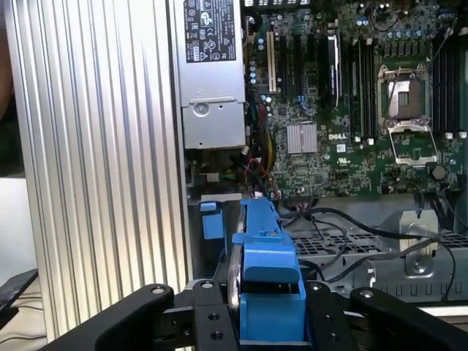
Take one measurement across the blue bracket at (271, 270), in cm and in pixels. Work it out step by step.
Real size ≈ 2.0 cm
Endpoints: (243, 273), (299, 268)
Size in pixels = √((299 − 243)² + (273 − 268)²) = 56 px
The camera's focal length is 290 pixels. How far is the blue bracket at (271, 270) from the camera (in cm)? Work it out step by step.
Distance = focal length × real size / size in pixels = 290 × 2.0 / 56 = 10.4 cm
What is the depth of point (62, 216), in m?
0.490
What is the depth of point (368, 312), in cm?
10.1
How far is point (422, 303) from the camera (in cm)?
37.3
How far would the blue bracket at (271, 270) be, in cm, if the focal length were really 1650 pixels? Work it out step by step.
Distance = focal length × real size / size in pixels = 1650 × 2.0 / 56 = 58.9 cm
